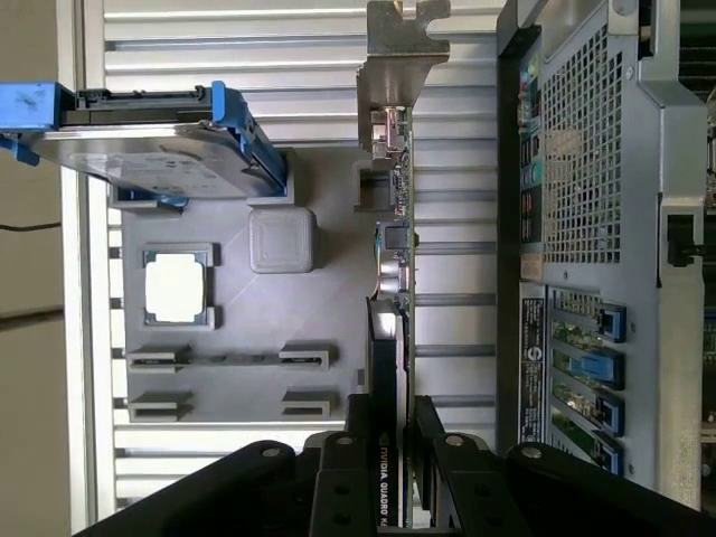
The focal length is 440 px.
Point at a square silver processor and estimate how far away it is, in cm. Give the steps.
Location: (177, 302)
Endpoints: (179, 244), (179, 328)
Apparent size = 328 - 244 = 84 px
True size ≈ 6.2 cm
Depth = focal length * true size / apparent size = 440 * 6.2 / 84 = 32.5 cm
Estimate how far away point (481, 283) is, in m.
0.336
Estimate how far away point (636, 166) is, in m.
0.178
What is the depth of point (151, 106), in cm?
18.2
